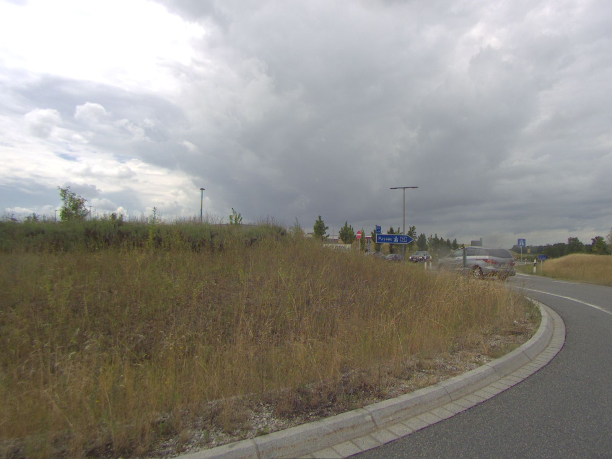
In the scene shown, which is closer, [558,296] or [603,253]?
[558,296]

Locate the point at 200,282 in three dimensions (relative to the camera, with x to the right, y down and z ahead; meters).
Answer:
(-1.60, 0.78, 5.75)

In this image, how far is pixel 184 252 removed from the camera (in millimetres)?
7854

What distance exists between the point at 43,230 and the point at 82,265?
3.68 m

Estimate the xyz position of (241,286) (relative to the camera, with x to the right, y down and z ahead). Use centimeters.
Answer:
(-116, 99, 684)

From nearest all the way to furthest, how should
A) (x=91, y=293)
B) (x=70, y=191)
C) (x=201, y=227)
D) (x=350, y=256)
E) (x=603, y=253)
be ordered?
1. (x=91, y=293)
2. (x=201, y=227)
3. (x=350, y=256)
4. (x=70, y=191)
5. (x=603, y=253)

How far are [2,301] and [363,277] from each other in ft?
23.4

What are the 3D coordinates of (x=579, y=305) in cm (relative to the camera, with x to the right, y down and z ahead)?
(675, 179, 912)

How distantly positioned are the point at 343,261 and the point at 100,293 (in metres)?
5.73

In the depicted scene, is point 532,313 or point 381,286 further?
point 381,286

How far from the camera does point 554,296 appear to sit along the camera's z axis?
35.6 ft

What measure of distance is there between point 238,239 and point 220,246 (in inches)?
19.0

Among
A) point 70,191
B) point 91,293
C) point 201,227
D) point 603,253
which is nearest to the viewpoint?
point 91,293

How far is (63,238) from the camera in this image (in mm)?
8508

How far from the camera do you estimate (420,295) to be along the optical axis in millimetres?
8495

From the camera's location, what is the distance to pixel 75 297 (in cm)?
560

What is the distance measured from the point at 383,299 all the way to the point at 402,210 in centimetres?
2816

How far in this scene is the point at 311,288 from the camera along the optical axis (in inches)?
277

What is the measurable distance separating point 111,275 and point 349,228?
184 feet

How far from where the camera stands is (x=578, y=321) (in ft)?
23.5

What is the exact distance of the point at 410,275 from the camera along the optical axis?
10.1 m

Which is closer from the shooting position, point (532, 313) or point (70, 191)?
point (532, 313)

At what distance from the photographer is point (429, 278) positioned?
11104 mm
